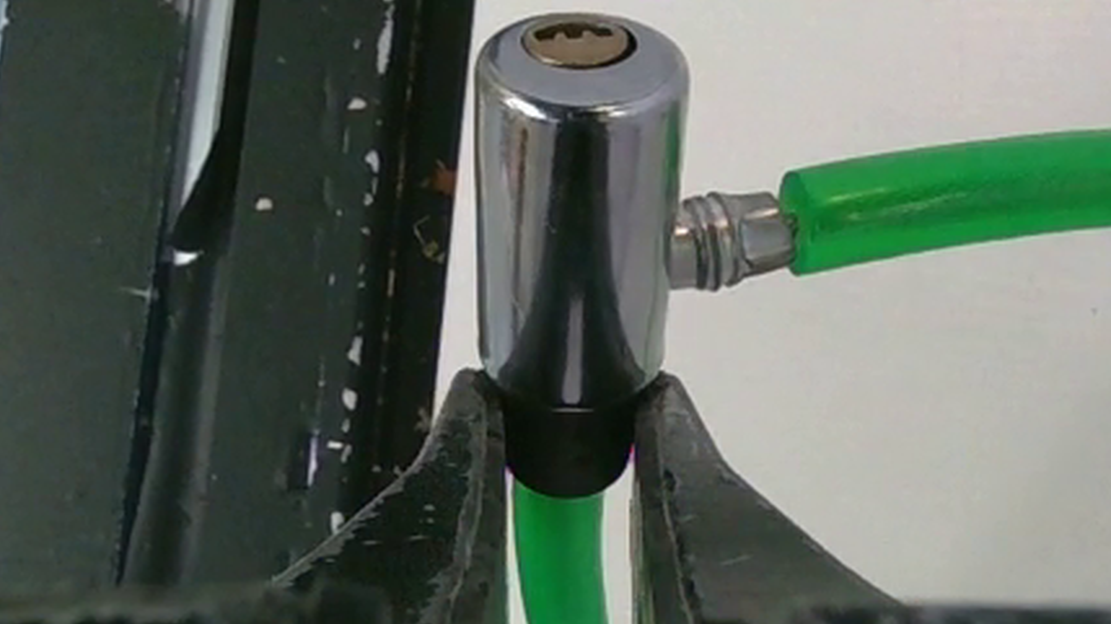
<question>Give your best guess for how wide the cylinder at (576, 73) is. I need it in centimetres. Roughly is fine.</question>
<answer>2 centimetres</answer>
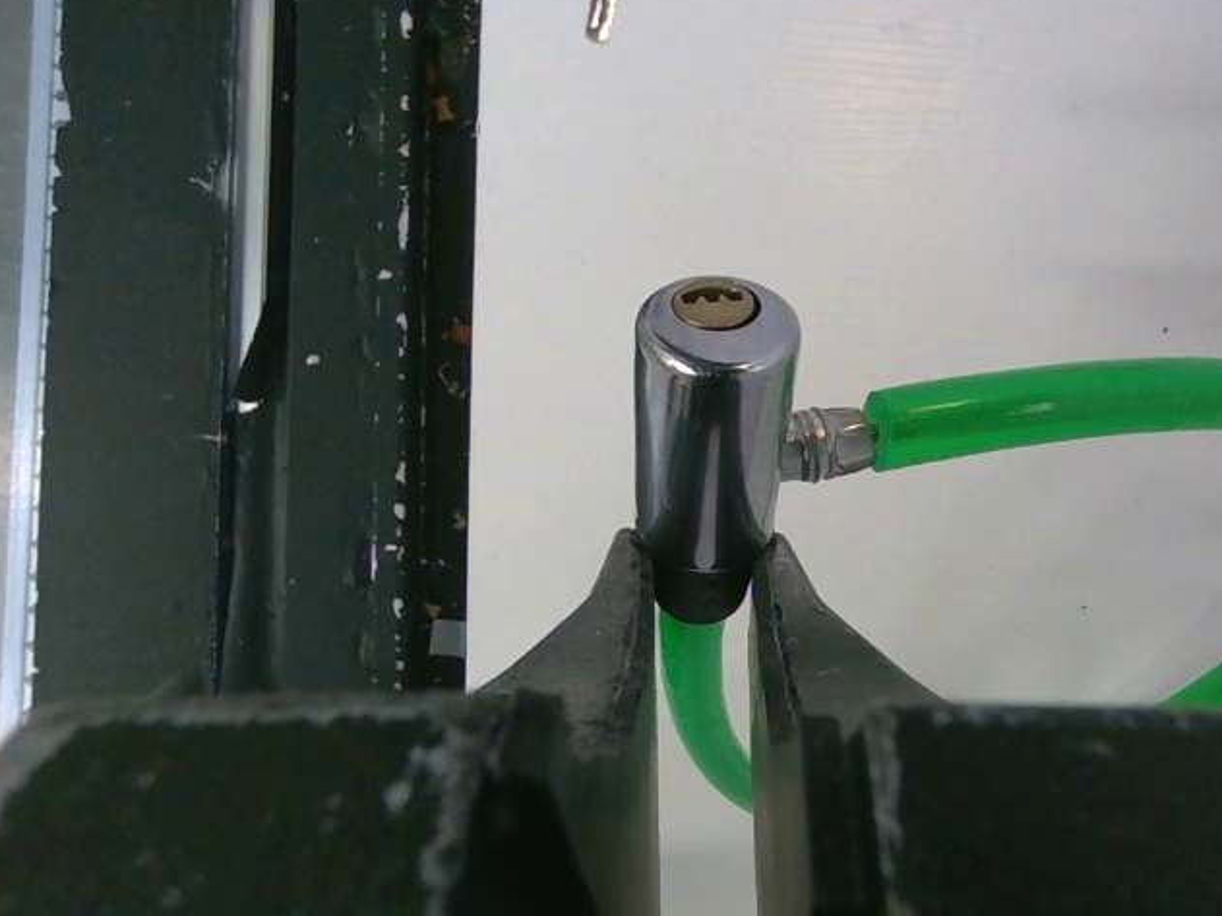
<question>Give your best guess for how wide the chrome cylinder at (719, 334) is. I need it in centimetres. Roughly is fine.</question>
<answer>2 centimetres</answer>
